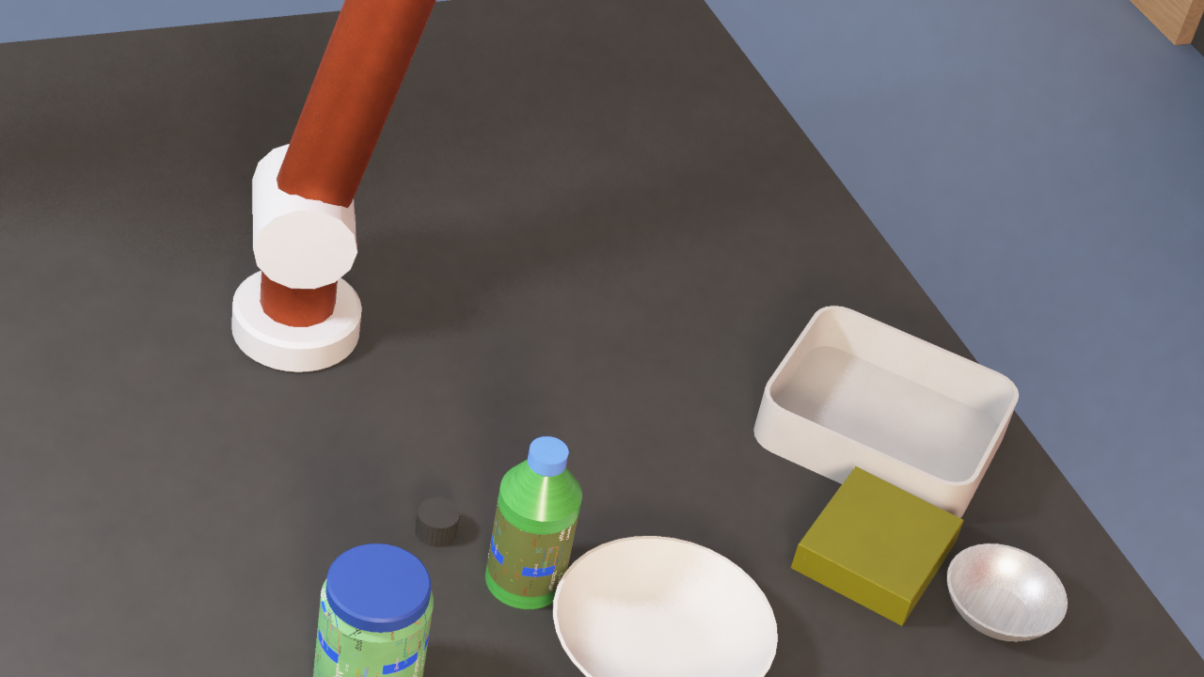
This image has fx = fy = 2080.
Report the depth value at the bowl seen at x=1005, y=592.
Roughly 1.75 m
The bottle seen at x=533, y=527: how wide?
Roughly 0.06 m
How wide must the gripper open to fit around the bowl seen at x=1005, y=592?
Roughly 0.10 m
The tray seen at x=885, y=409 and the jar seen at x=374, y=615: which is further from the camera?
The tray
